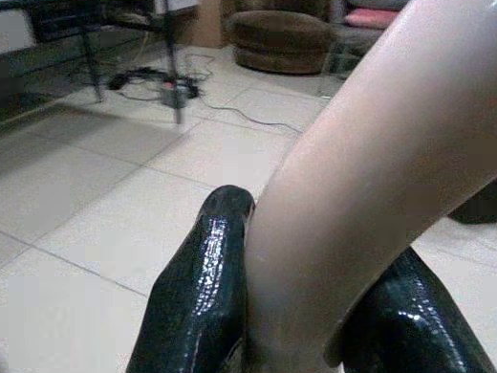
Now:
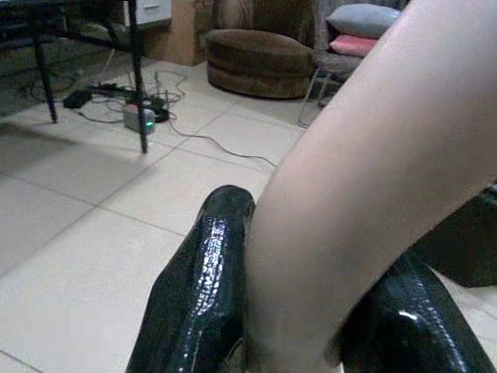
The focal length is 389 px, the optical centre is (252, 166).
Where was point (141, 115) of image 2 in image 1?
[175, 92]
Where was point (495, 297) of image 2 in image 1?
[491, 232]
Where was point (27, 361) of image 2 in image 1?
[96, 276]
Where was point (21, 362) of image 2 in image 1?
[91, 276]
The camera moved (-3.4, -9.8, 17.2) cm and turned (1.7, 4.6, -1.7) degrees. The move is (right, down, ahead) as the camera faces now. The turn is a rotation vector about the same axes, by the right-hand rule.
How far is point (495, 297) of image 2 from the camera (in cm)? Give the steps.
Same point in image 1: (491, 232)
Lens distortion: small
Corrected for the turn = (491, 232) rotated by (-1.7, -4.6, 1.7) degrees = (449, 247)
Disparity in y = 247 - 297 = -50 px
Pixels from centre = 247 - 166 = 81 px
Depth = (focal length * move down - pixels from centre * move ahead) / disparity = (389 * (-9.8) - 81 * 17.2) / (-50) = (-3812.2 - 1393.2) / (-50) = -5205.4 / (-50) = 104.1 cm
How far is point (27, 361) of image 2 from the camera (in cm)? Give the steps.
Same point in image 1: (96, 276)
Lens distortion: small
Corrected for the turn = (96, 276) rotated by (-1.7, -4.6, 1.7) degrees = (53, 288)
Disparity in y = 288 - 361 = -73 px
Pixels from centre = 288 - 166 = 122 px
Depth = (focal length * move down - pixels from centre * move ahead) / disparity = (389 * (-9.8) - 122 * 17.2) / (-73) = (-3812.2 - 2098.4) / (-73) = -5910.6 / (-73) = 81.0 cm
